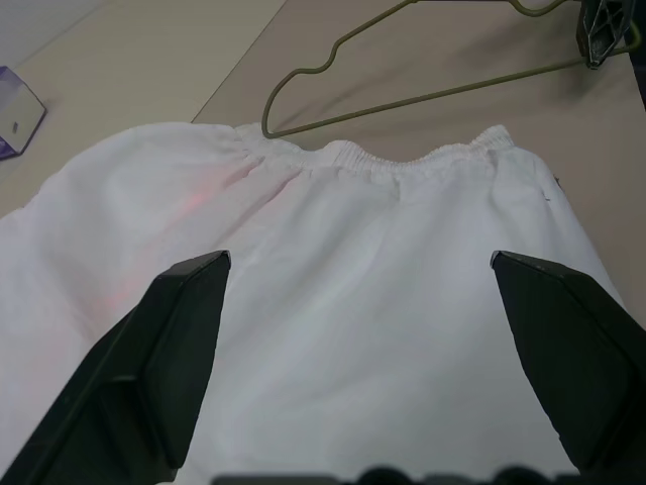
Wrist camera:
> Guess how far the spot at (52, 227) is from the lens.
0.283 metres from the camera.
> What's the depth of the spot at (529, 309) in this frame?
Depth: 0.088 metres.
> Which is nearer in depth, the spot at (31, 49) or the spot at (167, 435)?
The nearer one is the spot at (167, 435).
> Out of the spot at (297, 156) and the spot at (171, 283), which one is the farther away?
It would be the spot at (297, 156).
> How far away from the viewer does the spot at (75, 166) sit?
The camera is 0.297 metres from the spot at (75, 166).
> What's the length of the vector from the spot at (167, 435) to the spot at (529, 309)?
approx 0.078 metres
